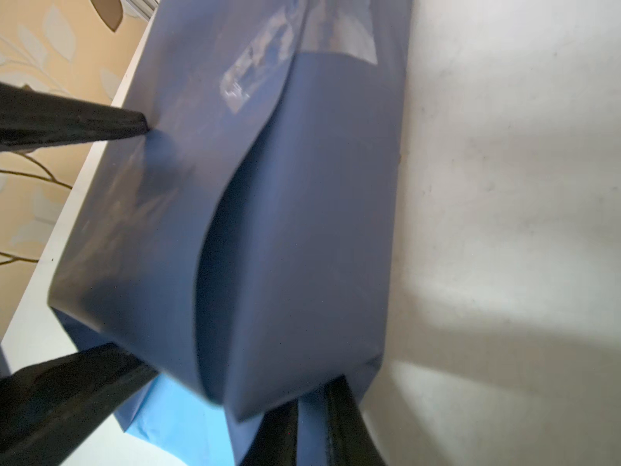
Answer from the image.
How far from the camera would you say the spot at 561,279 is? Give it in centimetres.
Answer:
8.0 centimeters
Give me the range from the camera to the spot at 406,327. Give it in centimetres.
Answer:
10.1 centimeters
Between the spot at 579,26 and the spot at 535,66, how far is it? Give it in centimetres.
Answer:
1.8 centimeters
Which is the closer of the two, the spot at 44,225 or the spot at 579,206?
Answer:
The spot at 579,206
